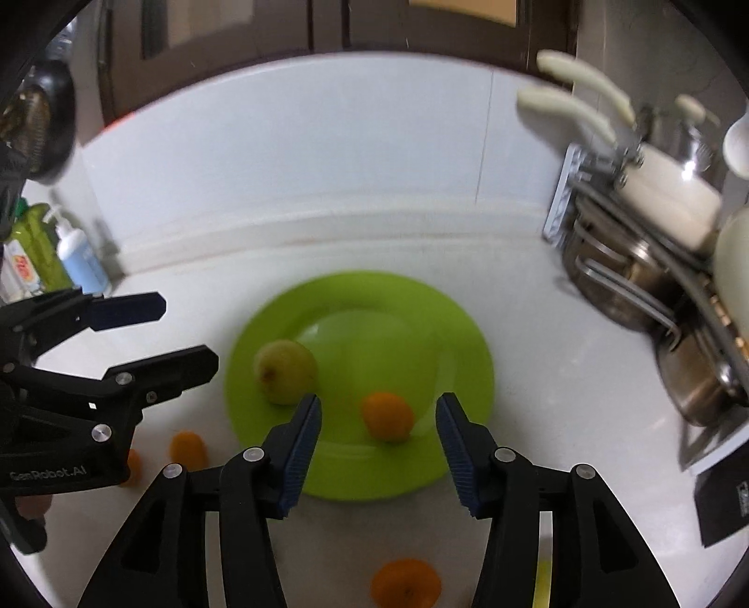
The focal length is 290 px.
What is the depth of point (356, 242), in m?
0.374
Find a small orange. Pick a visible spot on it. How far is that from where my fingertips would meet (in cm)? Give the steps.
Where the fingertips would meet: at (381, 401), depth ≈ 12.9 cm
Small orange: at (386, 412), depth ≈ 18.2 cm
Forward = object depth - fingertip depth = 18.2 - 12.9 = 5.3 cm
Right of the fingertips ≈ 0.4 cm
Down from the fingertips ≈ 2.3 cm
Total distance = sqrt(forward^2 + right^2 + down^2) = sqrt(5.3^2 + 0.4^2 + 2.3^2) = 5.8 cm
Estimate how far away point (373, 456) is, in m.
0.181
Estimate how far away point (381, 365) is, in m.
0.240
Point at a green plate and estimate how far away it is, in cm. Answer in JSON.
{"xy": [375, 332], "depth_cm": 26.4}
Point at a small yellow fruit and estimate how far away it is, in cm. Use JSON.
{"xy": [284, 368], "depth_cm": 18.5}
